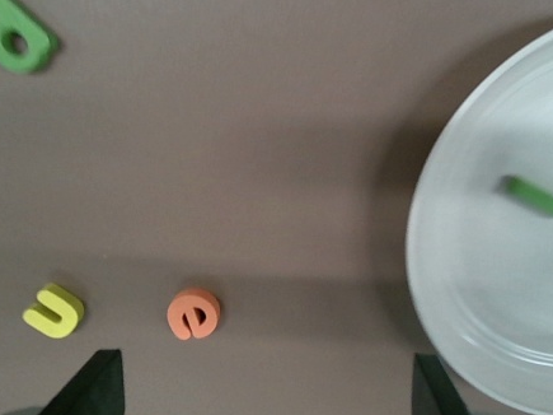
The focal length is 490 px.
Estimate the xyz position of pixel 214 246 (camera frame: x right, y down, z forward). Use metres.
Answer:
(-0.030, 0.019, 0.247)

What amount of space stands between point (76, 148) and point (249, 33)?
0.319 ft

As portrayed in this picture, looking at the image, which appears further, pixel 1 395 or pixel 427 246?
pixel 1 395

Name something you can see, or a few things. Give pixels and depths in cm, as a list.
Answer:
- beige plate [467, 299]: 24.2 cm

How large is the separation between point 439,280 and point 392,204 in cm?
4.3

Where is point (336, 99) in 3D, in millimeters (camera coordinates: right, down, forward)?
(27, -49, 220)

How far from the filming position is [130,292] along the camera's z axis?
258 millimetres

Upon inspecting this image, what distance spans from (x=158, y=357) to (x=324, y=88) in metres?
0.166

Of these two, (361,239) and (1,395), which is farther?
(1,395)

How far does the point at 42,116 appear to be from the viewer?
0.231 metres

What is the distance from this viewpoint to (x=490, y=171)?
222mm

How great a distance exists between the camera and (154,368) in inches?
10.73

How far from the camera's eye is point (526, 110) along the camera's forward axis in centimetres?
21.3

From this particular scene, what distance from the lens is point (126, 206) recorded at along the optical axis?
24.3 centimetres

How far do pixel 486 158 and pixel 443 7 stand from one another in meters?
0.070

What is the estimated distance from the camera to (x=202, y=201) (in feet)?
0.787

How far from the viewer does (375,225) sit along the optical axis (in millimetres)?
238

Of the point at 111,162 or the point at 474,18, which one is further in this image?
the point at 111,162
